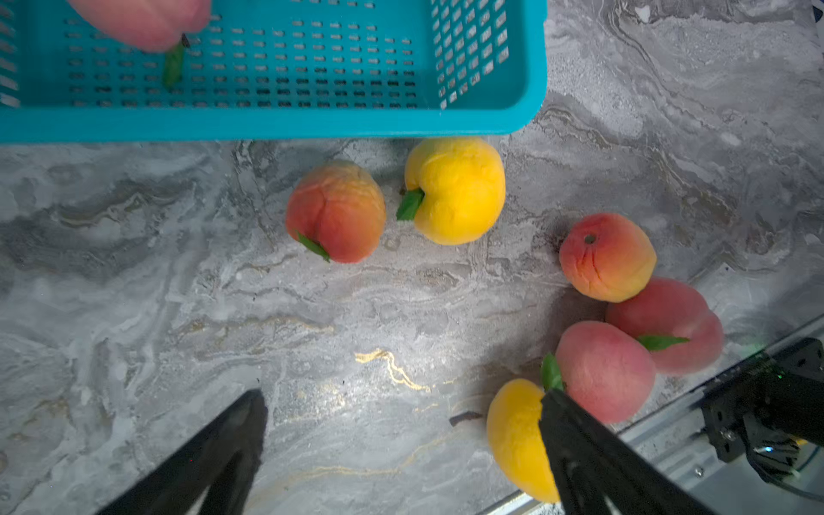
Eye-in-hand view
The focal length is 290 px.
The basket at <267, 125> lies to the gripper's left.
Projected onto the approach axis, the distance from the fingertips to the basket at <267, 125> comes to 8.1 cm.
